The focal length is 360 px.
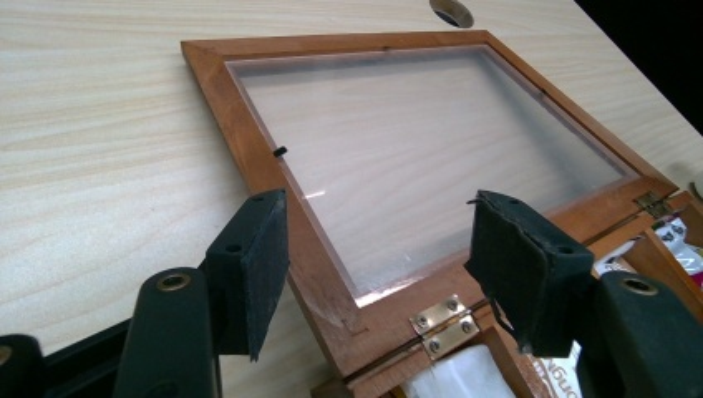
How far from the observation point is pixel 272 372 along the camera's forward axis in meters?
0.150

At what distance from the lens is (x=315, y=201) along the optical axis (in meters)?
0.196

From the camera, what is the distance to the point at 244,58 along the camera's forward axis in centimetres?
21.0

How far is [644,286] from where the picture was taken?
0.207 feet

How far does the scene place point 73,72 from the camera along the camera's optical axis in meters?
0.184

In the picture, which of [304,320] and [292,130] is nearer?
[304,320]

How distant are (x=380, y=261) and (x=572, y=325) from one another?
0.125 metres

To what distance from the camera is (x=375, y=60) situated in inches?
10.40

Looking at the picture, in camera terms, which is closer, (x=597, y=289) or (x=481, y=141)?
(x=597, y=289)

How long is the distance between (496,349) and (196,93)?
197 millimetres

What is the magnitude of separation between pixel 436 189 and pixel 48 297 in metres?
0.199

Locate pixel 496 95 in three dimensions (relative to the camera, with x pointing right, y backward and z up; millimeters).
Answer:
(124, -307, 89)

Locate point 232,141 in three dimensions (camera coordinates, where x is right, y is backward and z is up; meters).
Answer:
(-0.054, -0.164, 0.026)

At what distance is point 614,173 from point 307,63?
8.59 inches

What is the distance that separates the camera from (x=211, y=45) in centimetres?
20.5

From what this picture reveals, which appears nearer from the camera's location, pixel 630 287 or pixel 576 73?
pixel 630 287

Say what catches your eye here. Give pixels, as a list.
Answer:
- glass-paned wooden lid [415,141]

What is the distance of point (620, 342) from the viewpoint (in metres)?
0.055
